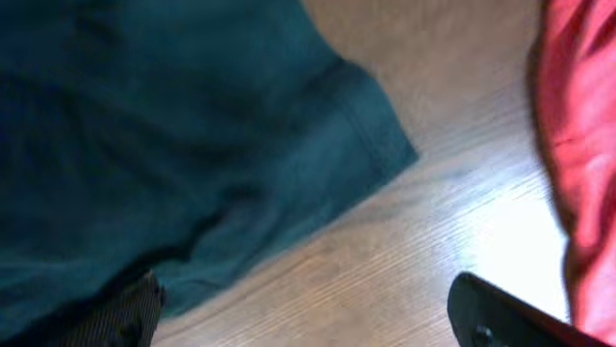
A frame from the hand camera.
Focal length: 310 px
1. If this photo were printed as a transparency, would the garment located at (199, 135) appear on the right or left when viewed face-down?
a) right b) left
a)
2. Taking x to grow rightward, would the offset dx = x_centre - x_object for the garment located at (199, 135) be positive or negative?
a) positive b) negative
a)
